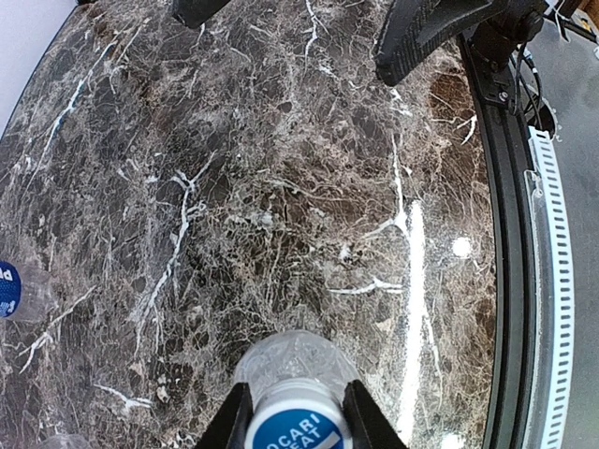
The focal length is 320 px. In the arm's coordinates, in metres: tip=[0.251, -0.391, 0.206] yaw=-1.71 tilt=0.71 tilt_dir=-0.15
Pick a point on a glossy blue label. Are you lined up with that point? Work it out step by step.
Glossy blue label: pixel (292, 429)
Spot straight below the gripper: (299, 395)
Gap right in the picture ≈ -0.001 m
Gap up in the picture ≈ -0.005 m
Picture right, in the arm's axes = (cos(yaw), sin(yaw)) = (cos(-1.71), sin(-1.71)) = (-0.139, -0.990)
Picture up, in the arm's axes = (-sin(yaw), cos(yaw)) = (0.990, -0.139)
Move = gap right × picture right + gap up × picture up = -0.001 × (-0.139, -0.990) + (-0.005) × (0.990, -0.139) = (-0.005, 0.002) m
Target = tip + move = (0.251, -0.391) + (-0.005, 0.002) = (0.246, -0.389) m
Distance to move = √((-0.005)² + 0.002²) = 0.005 m
Lined up (within 0.02 m)? 0.005 < 0.02, so yes
